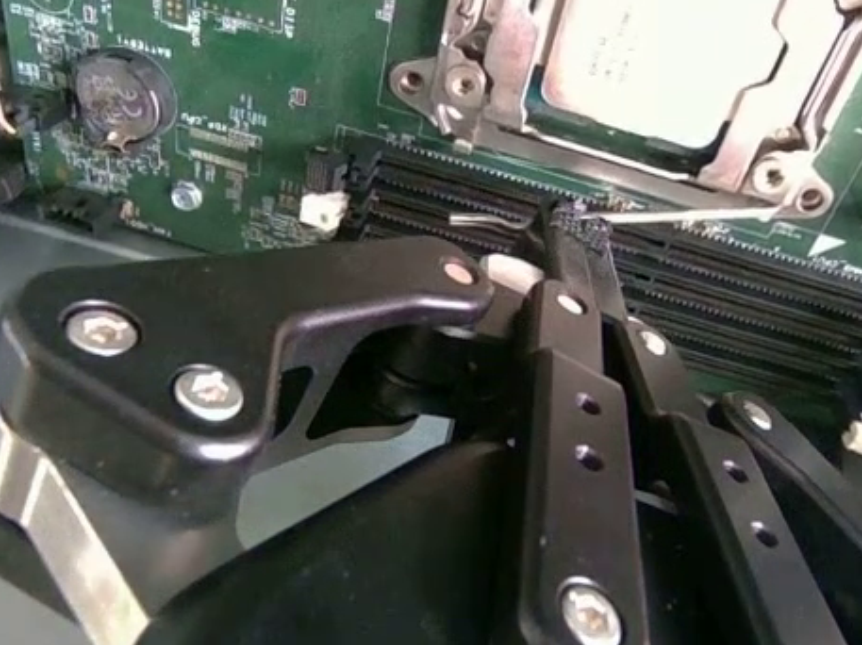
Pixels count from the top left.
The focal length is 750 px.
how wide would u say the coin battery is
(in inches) roughly 0.9 inches
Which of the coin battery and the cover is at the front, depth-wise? the cover
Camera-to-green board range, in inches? roughly 6.4 inches
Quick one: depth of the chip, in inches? roughly 5.6 inches
